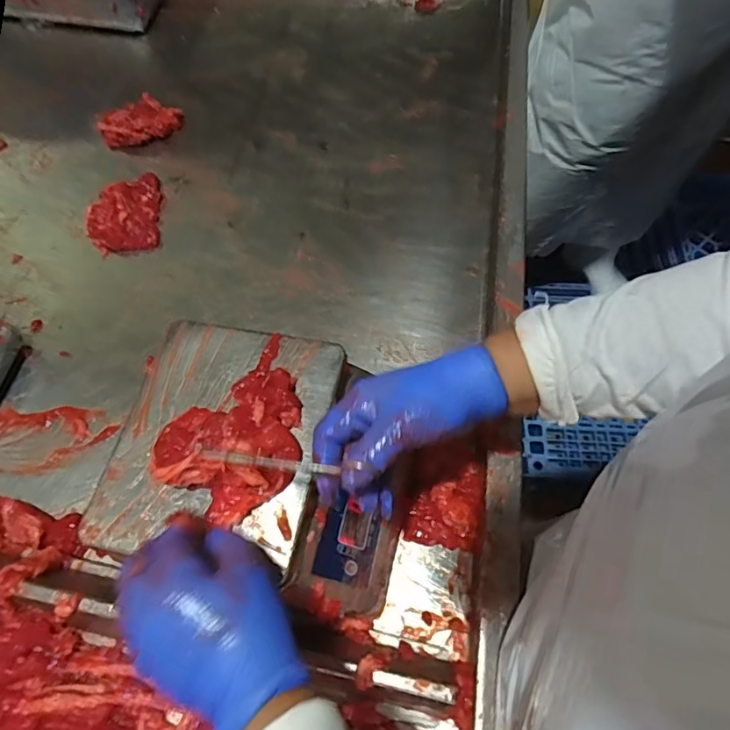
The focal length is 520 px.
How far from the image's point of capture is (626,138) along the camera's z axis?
2.723 ft

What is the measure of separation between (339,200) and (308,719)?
64.3 centimetres

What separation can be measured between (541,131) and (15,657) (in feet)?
3.205

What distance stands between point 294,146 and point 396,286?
314 millimetres

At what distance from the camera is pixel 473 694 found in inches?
17.34

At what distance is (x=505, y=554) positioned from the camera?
48.5cm

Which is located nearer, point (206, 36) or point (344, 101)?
point (344, 101)

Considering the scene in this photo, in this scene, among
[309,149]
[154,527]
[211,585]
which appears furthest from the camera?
[309,149]

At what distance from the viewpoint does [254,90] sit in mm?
873

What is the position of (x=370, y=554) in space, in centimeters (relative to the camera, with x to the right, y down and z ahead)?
(0.5, 17.6, 48.1)

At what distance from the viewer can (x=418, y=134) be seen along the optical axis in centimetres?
79.1

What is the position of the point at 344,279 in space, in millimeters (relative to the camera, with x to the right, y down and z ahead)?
(-27, -113, 687)

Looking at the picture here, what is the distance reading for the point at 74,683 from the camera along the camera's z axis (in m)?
0.467

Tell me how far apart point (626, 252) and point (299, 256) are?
3.233 feet

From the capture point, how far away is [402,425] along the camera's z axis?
36.0 centimetres

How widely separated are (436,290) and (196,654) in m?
0.485

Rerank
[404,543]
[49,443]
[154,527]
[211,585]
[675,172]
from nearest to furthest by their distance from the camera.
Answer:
[211,585]
[154,527]
[404,543]
[49,443]
[675,172]

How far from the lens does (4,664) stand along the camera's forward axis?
455 millimetres

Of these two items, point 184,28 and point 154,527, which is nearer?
point 154,527

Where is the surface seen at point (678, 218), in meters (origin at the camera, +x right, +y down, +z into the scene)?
(0.819, -0.381, 1.352)

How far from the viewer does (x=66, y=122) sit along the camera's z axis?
0.878 metres

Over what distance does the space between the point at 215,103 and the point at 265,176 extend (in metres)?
0.202

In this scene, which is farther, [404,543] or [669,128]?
[669,128]
